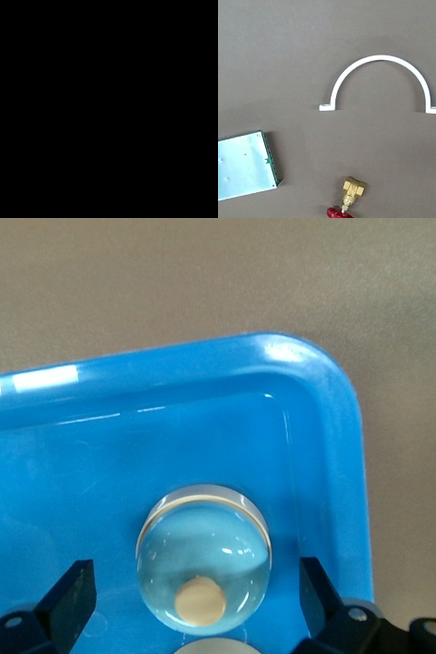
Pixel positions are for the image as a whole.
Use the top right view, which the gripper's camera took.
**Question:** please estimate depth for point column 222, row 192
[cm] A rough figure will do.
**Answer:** 62 centimeters, roughly.

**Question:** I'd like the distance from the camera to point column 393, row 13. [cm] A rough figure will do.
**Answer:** Depth: 57 centimeters.

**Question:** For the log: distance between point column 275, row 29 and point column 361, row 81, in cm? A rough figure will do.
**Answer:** Close to 17 centimeters.

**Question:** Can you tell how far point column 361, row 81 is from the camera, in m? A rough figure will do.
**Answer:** It's roughly 0.60 meters from the lens.

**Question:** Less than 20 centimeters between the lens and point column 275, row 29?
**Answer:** Nope

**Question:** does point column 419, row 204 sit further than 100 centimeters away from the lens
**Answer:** Nope

